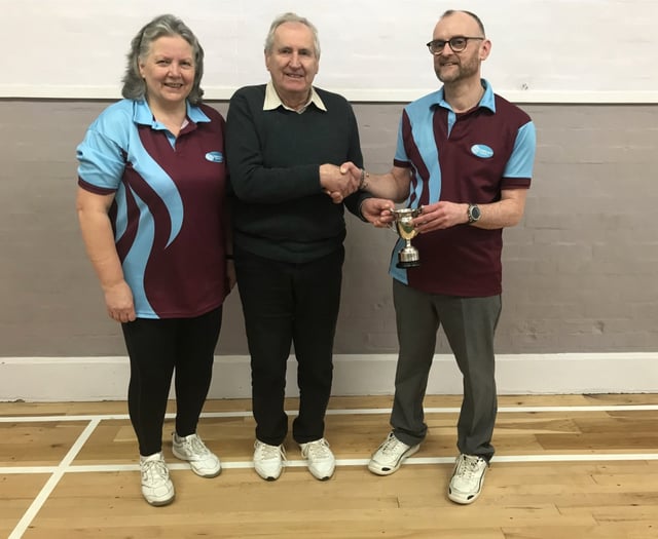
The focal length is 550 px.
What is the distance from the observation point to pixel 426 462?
2246 mm

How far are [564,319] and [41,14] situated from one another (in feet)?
9.32

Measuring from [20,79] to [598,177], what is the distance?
2.72 meters

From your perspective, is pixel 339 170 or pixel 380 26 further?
pixel 380 26

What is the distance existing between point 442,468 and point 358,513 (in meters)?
0.45

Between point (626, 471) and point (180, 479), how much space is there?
1.77 metres

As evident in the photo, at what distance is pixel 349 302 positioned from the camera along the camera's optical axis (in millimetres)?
2742

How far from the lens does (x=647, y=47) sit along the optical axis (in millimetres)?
2514

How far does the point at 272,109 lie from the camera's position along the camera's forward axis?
1.85 metres

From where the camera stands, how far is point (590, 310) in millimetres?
2781

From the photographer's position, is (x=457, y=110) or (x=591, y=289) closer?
(x=457, y=110)

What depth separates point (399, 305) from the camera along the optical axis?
2.10 m

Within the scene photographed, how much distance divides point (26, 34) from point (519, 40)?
7.22 feet

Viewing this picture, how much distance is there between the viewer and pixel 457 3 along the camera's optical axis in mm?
2438

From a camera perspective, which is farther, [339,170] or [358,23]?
[358,23]

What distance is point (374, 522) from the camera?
1896 millimetres

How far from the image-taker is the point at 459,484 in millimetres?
2012

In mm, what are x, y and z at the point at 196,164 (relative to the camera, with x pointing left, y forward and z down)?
(430, 1776, -341)

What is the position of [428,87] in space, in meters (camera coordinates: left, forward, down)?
(-0.46, 2.52, -0.84)

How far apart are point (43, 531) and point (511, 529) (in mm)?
1592

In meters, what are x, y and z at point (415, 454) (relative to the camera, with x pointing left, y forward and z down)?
(-0.37, 2.31, 0.78)
